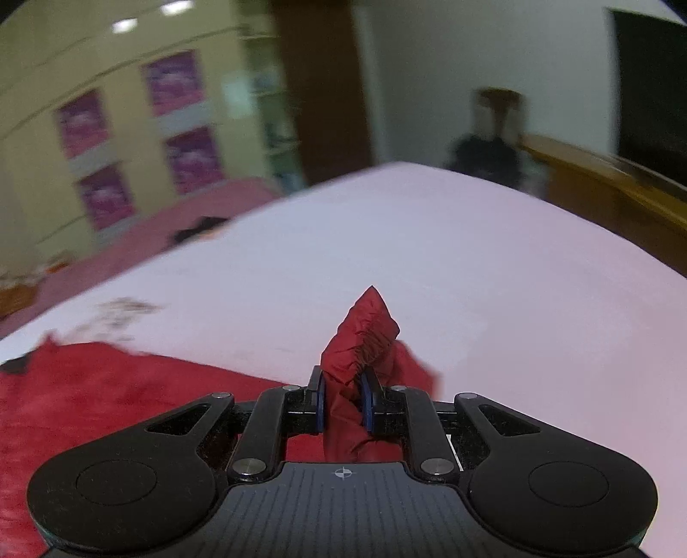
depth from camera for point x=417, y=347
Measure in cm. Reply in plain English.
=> Point x=417, y=347 sits 30 centimetres from the camera.
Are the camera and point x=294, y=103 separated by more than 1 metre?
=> yep
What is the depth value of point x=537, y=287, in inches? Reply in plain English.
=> Relative to the camera, point x=537, y=287 sits at a depth of 13 inches.
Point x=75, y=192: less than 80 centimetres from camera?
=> nope
